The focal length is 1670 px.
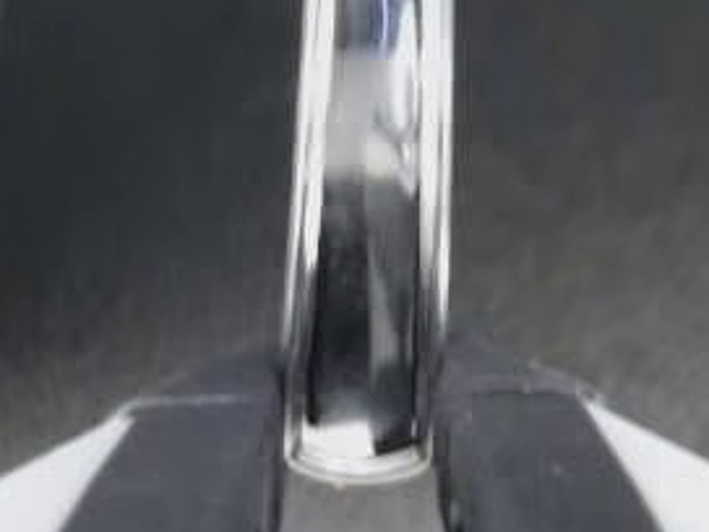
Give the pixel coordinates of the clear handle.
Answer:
(368, 207)

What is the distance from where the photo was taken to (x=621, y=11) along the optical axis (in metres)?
0.289

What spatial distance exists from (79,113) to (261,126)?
29 mm

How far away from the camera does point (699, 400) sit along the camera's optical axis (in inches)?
11.43

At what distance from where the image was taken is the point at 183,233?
0.265 m

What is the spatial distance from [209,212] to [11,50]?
0.040m

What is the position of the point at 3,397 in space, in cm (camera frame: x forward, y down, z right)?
(25.7, 2.0, -5.4)

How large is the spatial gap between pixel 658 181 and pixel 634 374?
1.33 inches

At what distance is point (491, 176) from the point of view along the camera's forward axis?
0.920 feet

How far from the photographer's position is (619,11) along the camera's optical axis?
288 millimetres

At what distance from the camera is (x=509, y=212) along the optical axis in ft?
0.923

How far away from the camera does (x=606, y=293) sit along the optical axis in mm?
286

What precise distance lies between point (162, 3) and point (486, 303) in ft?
0.238

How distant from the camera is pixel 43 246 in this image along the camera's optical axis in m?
0.259

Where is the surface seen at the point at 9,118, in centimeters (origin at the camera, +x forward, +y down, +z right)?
(25.8, -2.3, -5.3)
